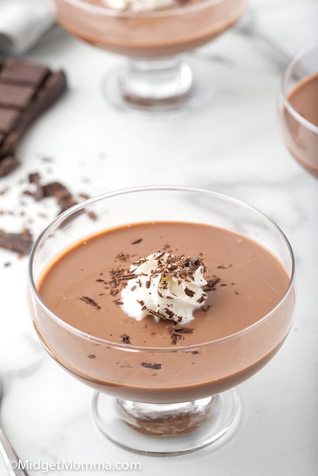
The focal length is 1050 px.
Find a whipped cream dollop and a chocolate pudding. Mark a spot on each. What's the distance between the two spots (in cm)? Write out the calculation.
Whipped cream dollop: pixel (165, 287), depth ~ 41.1 cm
Chocolate pudding: pixel (167, 338), depth ~ 40.4 cm
Difference in the image plane ~ 1.9 cm
Depth difference = 41.1 - 40.4 = 0.7 cm
Straight-line distance = sqrt(difference in the image plane**2 + depth difference**2) = sqrt(1.9**2 + 0.7**2) = 2.0 cm
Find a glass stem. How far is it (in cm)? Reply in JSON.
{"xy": [165, 415], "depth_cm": 43.9}
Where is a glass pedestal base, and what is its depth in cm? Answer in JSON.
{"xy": [166, 423], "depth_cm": 43.8}
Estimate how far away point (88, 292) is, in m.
0.430
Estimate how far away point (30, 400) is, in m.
0.457
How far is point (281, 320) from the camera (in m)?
0.403
